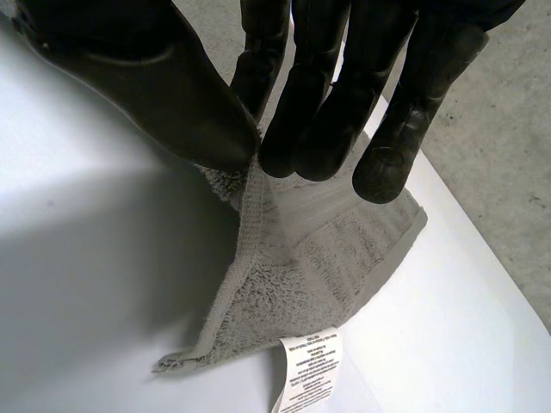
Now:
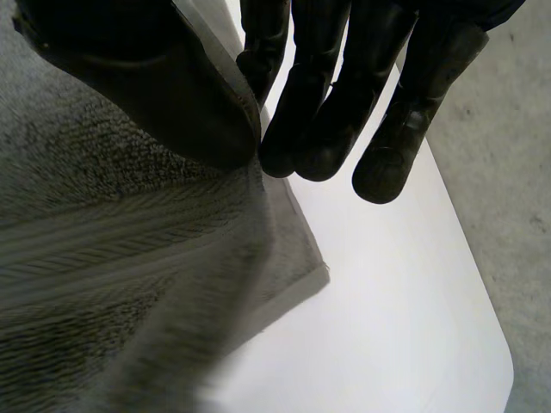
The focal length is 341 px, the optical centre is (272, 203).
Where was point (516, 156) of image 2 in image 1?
[503, 147]
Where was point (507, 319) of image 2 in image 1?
[532, 294]
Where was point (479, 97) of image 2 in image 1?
[458, 103]
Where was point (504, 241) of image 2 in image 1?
[511, 223]
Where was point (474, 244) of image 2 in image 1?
[485, 232]
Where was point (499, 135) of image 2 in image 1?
[484, 132]
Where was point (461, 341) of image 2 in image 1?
[510, 320]
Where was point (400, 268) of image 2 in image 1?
[449, 262]
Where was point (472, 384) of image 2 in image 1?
[532, 358]
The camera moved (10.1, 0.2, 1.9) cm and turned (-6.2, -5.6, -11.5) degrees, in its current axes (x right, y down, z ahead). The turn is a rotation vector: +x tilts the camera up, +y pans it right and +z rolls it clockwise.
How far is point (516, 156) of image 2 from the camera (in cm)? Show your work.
Same point in image 1: (503, 147)
Lens distortion: small
With the camera's turn undone = (503, 147) rotated by (6.2, 5.6, 11.5) degrees = (571, 158)
Disparity in x = 571 − 516 = 55 px
Pixels from centre = 571 − 272 = 299 px
Depth = (focal length × move right − pixels from centre × move ahead) / disparity = (341 × 10.1 − 299 × 1.9) / 55 = (3444.1 − 568.1) / 55 = 2876 / 55 = 52.3 cm
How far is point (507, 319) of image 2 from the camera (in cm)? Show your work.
Same point in image 1: (532, 294)
Lens distortion: small
With the camera's turn undone = (532, 294) rotated by (6.2, 5.6, 11.5) degrees = (557, 317)
Disparity in x = 557 − 507 = 50 px
Pixels from centre = 557 − 272 = 285 px
Depth = (focal length × move right − pixels from centre × move ahead) / disparity = (341 × 10.1 − 285 × 1.9) / 50 = (3444.1 − 541.5) / 50 = 2902.6 / 50 = 58.1 cm
